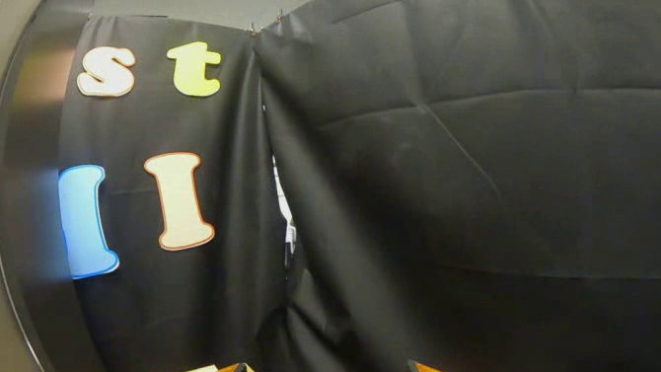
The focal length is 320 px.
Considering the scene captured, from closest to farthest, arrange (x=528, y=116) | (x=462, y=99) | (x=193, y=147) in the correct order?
(x=528, y=116), (x=462, y=99), (x=193, y=147)

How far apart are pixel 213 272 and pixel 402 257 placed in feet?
1.812

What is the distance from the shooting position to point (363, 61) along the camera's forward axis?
28.19 inches

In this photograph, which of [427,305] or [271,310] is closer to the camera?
[427,305]

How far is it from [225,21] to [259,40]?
21.0cm

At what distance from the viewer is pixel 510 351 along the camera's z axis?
1.497 ft

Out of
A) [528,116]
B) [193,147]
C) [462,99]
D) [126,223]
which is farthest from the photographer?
[193,147]

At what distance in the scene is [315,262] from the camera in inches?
33.70

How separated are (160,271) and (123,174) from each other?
0.318 meters

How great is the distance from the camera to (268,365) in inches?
34.12

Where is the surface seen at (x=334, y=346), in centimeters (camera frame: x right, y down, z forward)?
(1.4, 52.8, 79.7)

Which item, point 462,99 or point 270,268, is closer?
point 462,99

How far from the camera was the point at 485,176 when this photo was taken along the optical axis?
518 mm

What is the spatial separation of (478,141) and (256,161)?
703 mm

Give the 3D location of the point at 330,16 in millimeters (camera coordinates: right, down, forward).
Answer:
(0, -584, 813)

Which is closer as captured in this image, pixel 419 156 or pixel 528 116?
pixel 528 116

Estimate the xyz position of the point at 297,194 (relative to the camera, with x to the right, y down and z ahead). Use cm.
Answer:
(-9.7, 2.8, 91.2)

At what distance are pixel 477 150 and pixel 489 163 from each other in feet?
0.119

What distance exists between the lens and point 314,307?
869 mm

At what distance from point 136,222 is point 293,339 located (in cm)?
64.6

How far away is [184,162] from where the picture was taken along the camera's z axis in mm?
859

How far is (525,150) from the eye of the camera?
1.526 feet

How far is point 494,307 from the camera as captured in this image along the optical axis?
49.4cm
